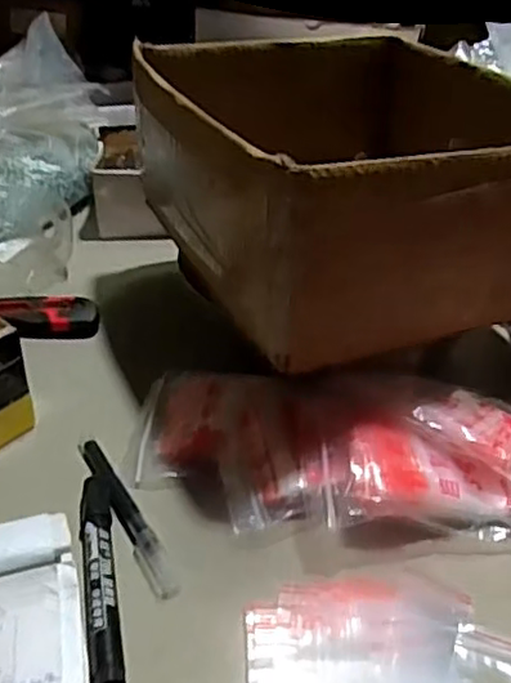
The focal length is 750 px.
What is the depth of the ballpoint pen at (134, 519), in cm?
43.3
